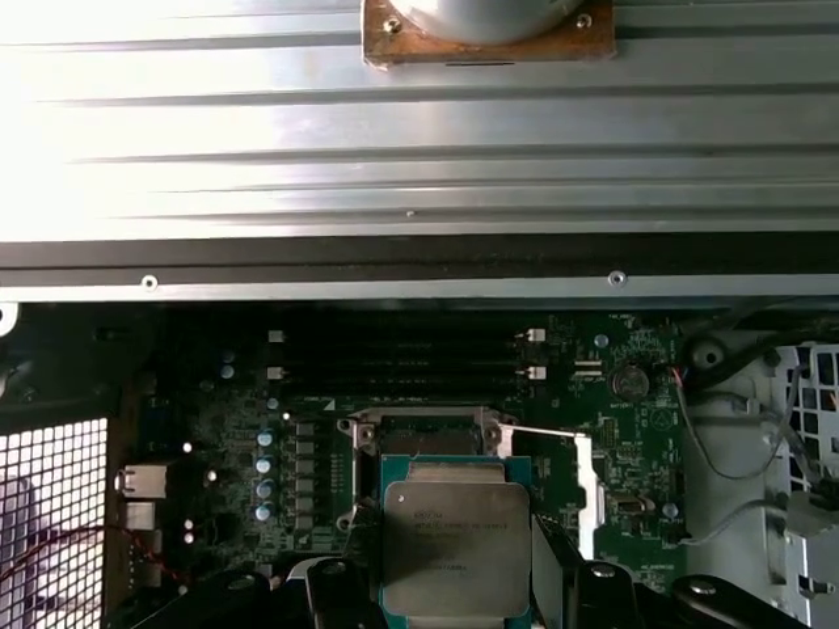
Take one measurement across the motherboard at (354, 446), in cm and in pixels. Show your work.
Actual span ≈ 30.7 cm
Edge pixels: (137, 444), (681, 451)
Apparent span = √((681 − 137)² + (451 − 444)²) = 544 px
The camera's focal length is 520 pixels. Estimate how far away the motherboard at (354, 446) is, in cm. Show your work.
Distance = focal length × actual span ÷ apparent span = 520 × 30.7 ÷ 544 = 29.3 cm
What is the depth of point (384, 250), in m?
0.15
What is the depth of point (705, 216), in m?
0.32
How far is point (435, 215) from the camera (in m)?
0.33
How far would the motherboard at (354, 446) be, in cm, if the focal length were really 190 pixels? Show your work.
Distance = focal length × actual span ÷ apparent span = 190 × 30.7 ÷ 544 = 10.7 cm
